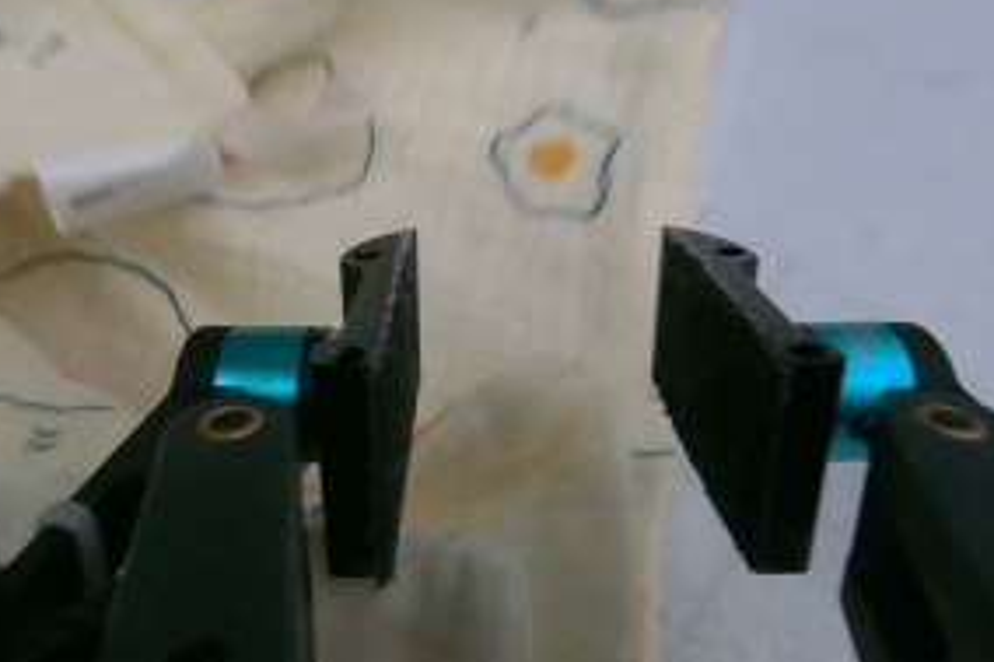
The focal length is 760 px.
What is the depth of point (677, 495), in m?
0.14
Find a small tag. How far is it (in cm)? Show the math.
Location: (103, 187)
Edge pixels: (47, 199), (216, 152)
Apparent size = √((216 − 47)² + (199 − 152)²) = 175 px
Actual size ≈ 3.6 cm
Depth = focal length × actual size / apparent size = 760 × 3.6 / 175 = 15.6 cm
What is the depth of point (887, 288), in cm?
16.2
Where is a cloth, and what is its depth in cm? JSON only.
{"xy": [439, 82], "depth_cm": 19.4}
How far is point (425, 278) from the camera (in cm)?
16.7
